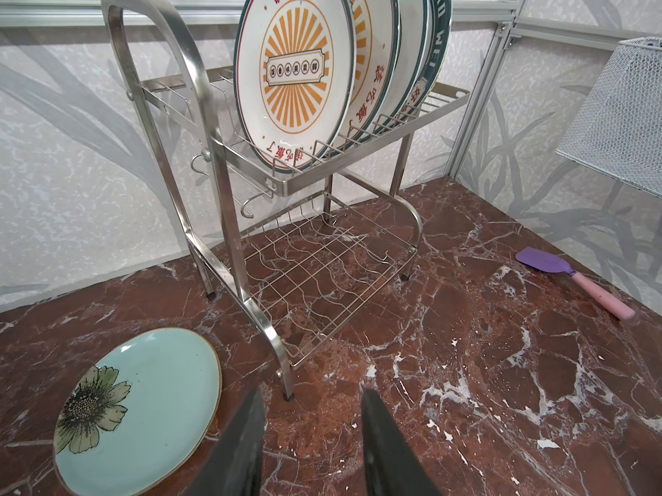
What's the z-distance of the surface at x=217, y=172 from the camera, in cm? around 22.0 cm
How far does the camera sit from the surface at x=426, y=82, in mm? around 324 mm
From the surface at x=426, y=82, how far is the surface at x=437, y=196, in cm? around 52.0 cm
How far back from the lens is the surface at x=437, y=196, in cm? around 80.6 cm
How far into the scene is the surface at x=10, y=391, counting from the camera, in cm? around 37.3 cm
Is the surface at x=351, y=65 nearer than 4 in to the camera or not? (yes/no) no
